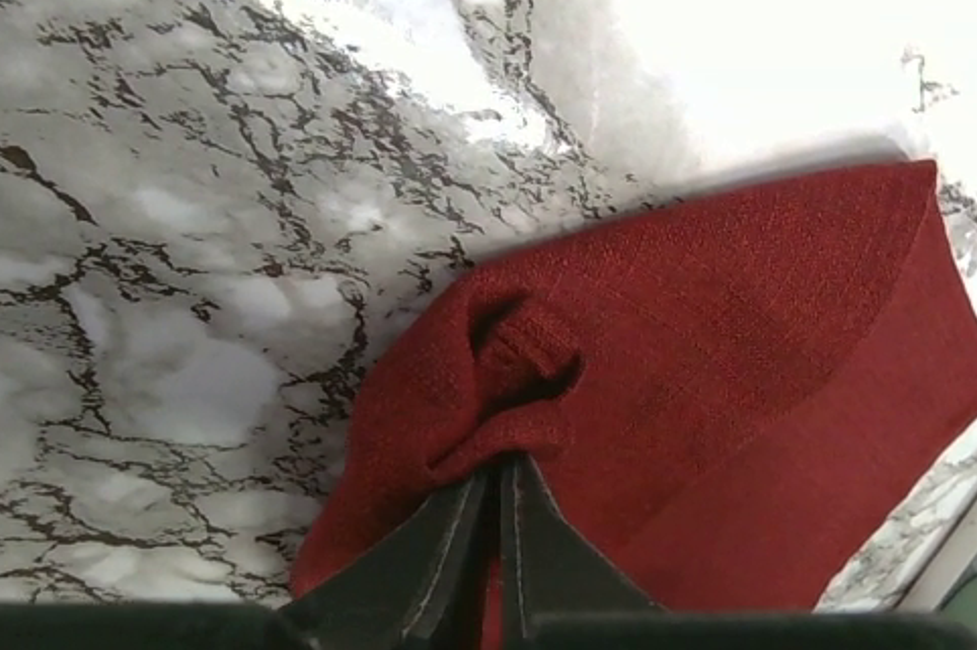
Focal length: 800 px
**Question:** How far are the gripper fingertips from the dark red napkin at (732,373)? Roughly is fine.
**Answer:** 3 in

